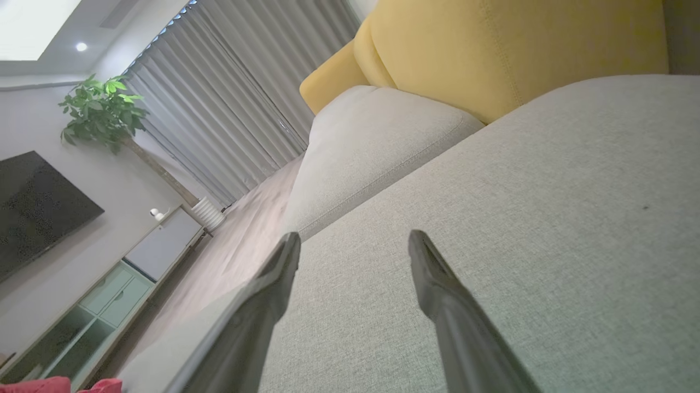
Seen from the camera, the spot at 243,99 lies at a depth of 3380 mm.
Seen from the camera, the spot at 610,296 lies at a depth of 146 mm.
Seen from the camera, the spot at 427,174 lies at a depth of 382 mm.
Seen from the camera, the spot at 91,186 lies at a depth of 2461 mm.
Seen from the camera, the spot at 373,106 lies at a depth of 1036 mm.
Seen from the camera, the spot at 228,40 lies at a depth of 3069 mm.
